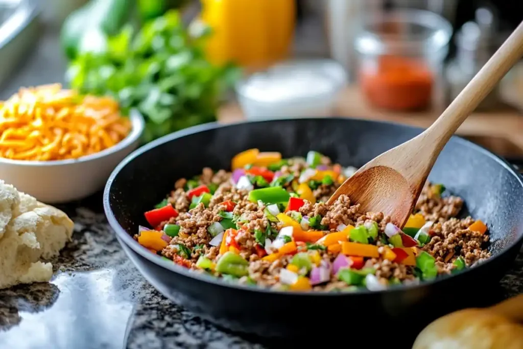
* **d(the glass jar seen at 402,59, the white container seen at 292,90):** 11.4 centimeters.
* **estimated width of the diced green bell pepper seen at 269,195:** 1.1 centimeters.
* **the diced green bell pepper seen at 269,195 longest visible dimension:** 2.8 centimeters.
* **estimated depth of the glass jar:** 95.2 centimeters.
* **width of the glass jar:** 8.7 centimeters.
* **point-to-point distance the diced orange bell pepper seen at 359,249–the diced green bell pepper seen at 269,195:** 9.7 centimeters.
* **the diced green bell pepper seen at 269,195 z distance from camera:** 68.9 centimeters.
